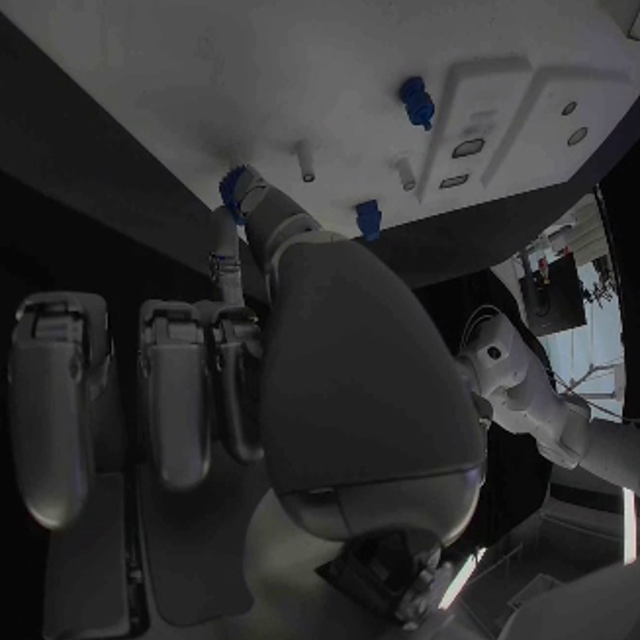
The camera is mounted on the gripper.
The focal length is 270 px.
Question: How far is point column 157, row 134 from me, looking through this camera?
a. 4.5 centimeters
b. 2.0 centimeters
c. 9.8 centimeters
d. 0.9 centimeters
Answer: c

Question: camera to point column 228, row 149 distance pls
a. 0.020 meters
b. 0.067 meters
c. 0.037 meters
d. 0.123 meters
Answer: d

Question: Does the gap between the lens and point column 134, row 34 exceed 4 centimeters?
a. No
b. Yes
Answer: b

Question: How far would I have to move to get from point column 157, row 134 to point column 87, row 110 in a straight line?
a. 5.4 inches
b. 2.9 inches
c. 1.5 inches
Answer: c

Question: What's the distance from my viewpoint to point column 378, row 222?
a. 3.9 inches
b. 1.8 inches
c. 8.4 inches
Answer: c

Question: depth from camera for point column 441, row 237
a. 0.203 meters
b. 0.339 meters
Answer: b

